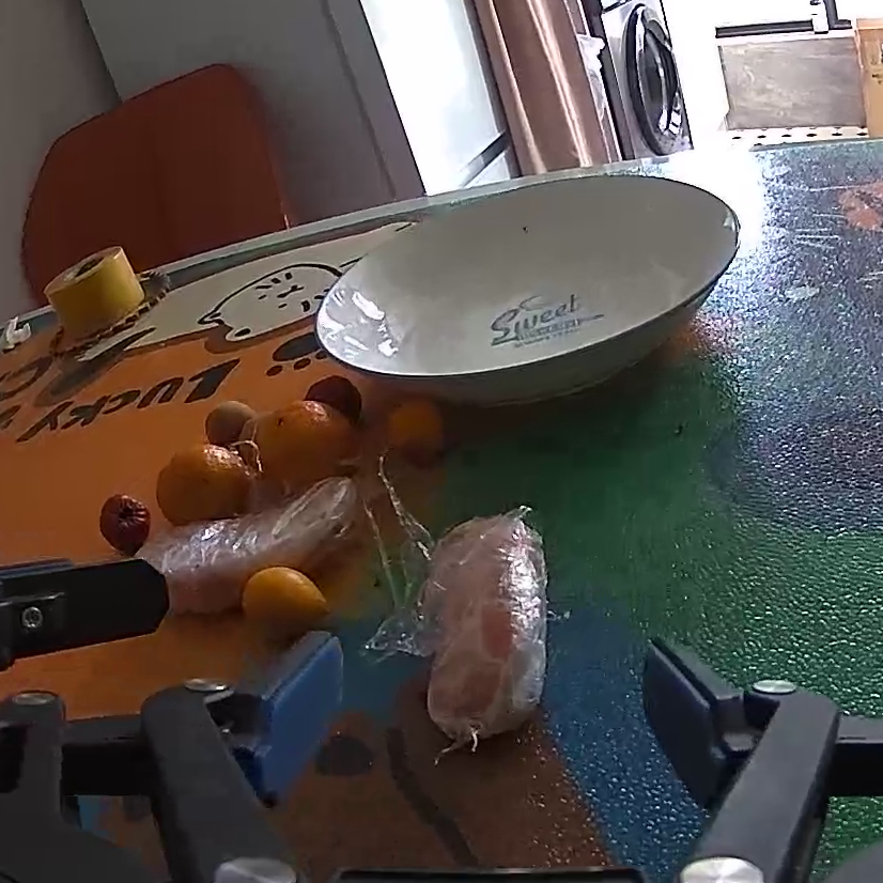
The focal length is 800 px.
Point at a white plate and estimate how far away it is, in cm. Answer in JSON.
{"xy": [547, 285], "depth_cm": 40.7}
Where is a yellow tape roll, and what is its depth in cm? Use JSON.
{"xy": [95, 291], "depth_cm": 59.8}
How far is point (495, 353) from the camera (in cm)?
36.5
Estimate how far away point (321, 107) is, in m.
1.06
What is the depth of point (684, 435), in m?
0.29
